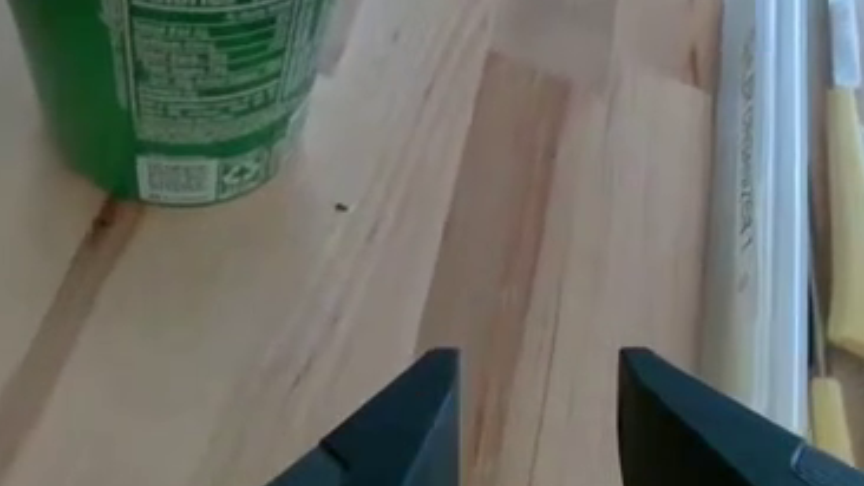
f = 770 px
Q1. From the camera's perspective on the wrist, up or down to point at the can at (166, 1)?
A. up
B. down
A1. A

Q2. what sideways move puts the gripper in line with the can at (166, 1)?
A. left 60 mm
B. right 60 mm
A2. A

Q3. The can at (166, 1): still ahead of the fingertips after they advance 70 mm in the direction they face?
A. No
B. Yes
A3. A

